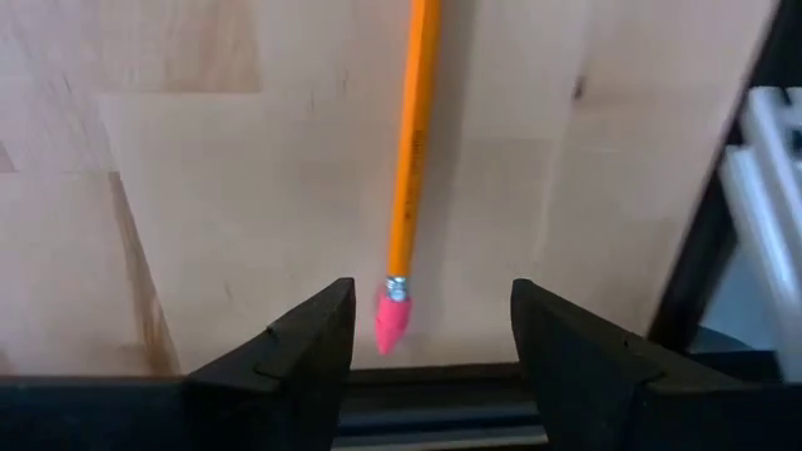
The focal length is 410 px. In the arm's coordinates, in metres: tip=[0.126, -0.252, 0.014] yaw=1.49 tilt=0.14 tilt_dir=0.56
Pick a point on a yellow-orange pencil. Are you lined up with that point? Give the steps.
Yellow-orange pencil: pixel (424, 24)
Spot straight below the gripper: (420, 224)
Gap right in the image ≈ -0.001 m
Gap up in the image ≈ 0.067 m
Image right, in the arm's axes = (cos(yaw), sin(yaw)) = (cos(1.49), sin(1.49)) = (0.081, 0.997)
Image up, in the arm's axes = (-sin(yaw), cos(yaw)) = (-0.997, 0.081)
Move = gap right × image right + gap up × image up = -0.001 × (0.081, 0.997) + 0.067 × (-0.997, 0.081) = (-0.067, 0.004) m
Goal = tip + move = (0.126, -0.252) + (-0.067, 0.004) = (0.059, -0.248) m
Length of the move = √((-0.067)² + 0.004²) = 0.067 m
Lined up (within 0.02 m)? 0.067 ≥ 0.02, so no
